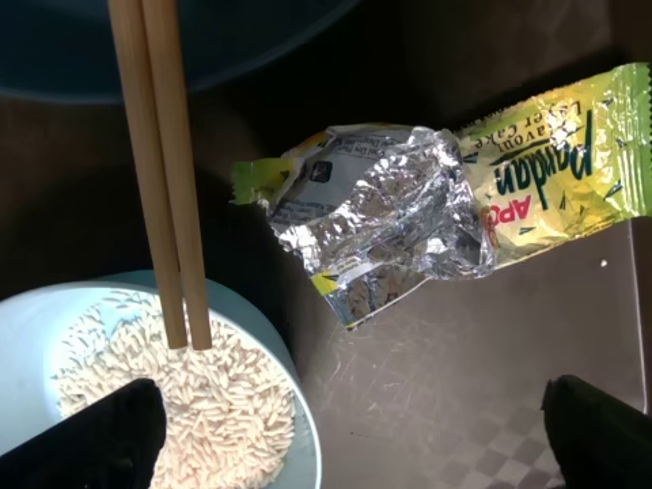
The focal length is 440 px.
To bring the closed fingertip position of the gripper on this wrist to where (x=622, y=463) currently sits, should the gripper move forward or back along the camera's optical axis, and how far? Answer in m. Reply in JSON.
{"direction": "back", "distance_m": 0.032}

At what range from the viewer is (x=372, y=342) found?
0.582 ft

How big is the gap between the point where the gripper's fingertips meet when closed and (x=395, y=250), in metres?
0.062

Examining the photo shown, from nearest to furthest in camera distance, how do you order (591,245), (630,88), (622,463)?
(622,463) → (630,88) → (591,245)

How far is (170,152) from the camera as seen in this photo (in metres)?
0.099

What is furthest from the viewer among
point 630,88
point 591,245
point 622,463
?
point 591,245

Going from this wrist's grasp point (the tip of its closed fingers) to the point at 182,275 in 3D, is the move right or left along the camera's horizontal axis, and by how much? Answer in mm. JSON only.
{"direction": "left", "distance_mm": 36}

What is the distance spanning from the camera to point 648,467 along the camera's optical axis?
5.8 cm

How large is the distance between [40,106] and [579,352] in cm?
22.5

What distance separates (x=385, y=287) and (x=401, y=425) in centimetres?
7.2

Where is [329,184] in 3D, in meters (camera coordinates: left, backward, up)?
(-0.001, -0.106, 0.014)

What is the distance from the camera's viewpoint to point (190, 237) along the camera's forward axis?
0.328ft

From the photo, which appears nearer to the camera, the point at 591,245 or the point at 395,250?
the point at 395,250

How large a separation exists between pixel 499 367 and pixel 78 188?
0.177 meters

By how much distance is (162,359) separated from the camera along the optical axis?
166 mm

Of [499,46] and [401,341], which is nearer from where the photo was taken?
[499,46]

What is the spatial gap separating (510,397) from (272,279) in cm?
11.3

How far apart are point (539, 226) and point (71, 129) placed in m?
0.167

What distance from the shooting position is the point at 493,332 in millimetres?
177

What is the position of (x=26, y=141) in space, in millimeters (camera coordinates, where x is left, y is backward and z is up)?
(103, -157, 35)

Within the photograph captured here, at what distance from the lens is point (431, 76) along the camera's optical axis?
15.1 centimetres

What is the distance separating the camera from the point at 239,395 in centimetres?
16.5

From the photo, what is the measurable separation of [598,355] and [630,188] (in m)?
0.073

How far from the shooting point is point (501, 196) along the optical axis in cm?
15.0

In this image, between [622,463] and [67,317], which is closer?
[622,463]

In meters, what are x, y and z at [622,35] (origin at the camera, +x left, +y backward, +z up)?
(-0.102, -0.145, 0.072)

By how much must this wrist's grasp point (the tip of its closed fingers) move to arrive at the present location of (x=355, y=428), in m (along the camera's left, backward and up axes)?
(-0.008, -0.093, -0.045)
